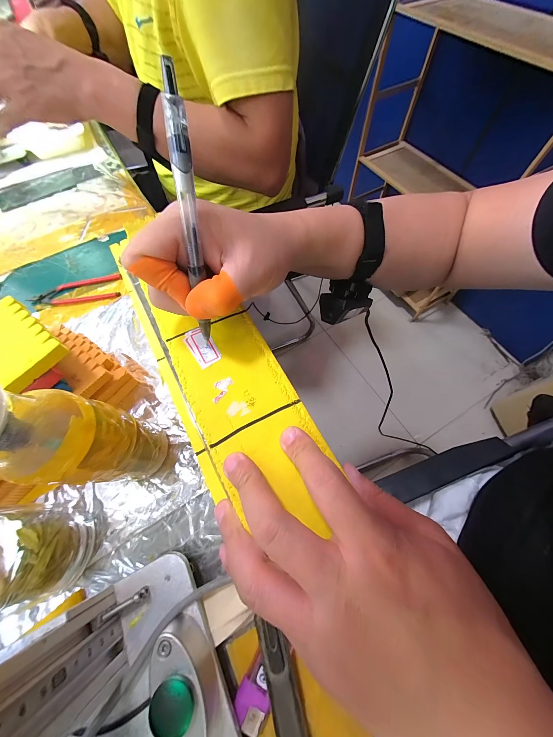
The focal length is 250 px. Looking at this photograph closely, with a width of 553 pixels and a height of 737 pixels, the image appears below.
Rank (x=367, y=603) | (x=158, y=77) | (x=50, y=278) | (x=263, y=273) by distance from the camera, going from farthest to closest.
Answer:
1. (x=158, y=77)
2. (x=50, y=278)
3. (x=263, y=273)
4. (x=367, y=603)

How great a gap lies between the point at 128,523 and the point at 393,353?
1.161 meters

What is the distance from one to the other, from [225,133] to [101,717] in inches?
23.11

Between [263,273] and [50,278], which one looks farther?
[50,278]

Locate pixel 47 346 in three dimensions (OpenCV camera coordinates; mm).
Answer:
(-176, -17, 194)

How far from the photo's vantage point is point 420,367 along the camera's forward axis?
3.682 ft

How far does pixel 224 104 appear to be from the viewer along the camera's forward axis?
13.43 inches

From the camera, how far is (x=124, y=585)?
18.4cm

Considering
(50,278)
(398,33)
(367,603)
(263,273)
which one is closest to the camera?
(367,603)

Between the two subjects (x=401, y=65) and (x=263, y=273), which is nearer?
(x=263, y=273)

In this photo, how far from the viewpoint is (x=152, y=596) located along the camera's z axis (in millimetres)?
178

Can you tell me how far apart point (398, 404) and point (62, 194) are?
1136mm

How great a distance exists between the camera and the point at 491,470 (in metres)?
0.368

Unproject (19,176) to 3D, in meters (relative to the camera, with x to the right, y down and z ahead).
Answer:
(-0.481, -0.359, 0.473)

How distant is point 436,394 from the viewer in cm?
106.3

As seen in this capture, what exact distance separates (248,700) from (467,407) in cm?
117.6

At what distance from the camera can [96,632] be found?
0.155 metres

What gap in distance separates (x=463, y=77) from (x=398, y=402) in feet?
3.307

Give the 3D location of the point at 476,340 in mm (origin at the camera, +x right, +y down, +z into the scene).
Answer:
(923, -130, 1165)

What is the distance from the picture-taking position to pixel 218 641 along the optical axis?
172 mm

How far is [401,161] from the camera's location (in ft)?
3.463

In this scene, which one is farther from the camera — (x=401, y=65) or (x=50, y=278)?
(x=401, y=65)

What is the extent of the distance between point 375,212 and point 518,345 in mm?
1217
